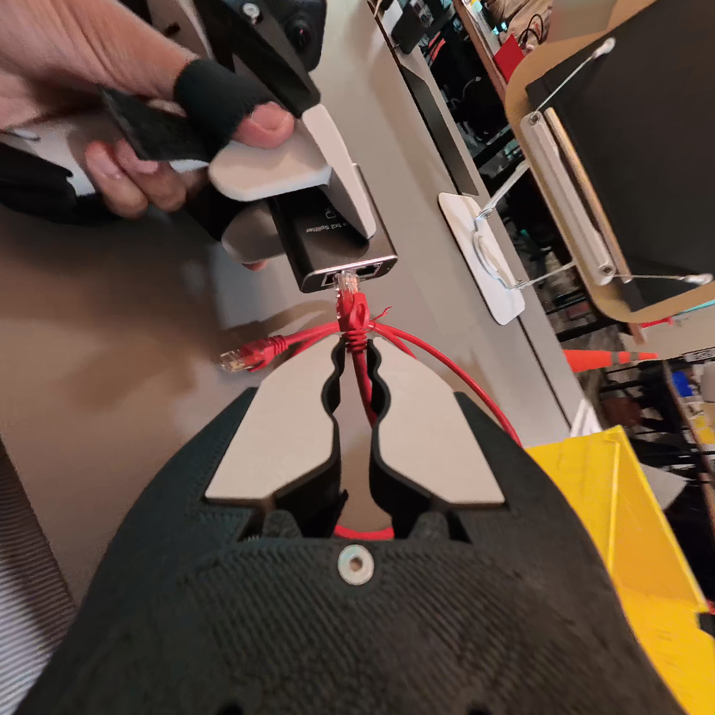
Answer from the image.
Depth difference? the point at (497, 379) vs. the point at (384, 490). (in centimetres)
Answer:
32
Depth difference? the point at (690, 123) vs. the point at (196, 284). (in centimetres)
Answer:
13
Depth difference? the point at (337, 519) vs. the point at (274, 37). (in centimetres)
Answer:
7
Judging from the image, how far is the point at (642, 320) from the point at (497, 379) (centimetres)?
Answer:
17
